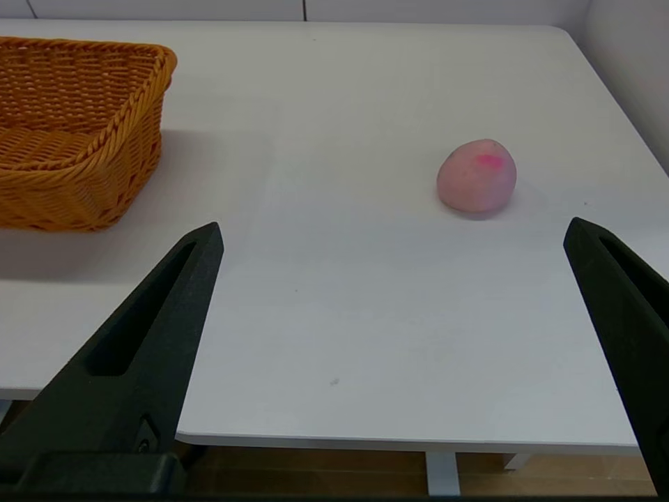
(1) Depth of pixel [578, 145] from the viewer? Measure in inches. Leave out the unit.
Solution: 17.0
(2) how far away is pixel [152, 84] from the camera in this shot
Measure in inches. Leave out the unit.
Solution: 12.8
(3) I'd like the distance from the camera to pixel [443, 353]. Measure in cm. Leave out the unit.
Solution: 26.3
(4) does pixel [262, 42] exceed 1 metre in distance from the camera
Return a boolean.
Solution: false
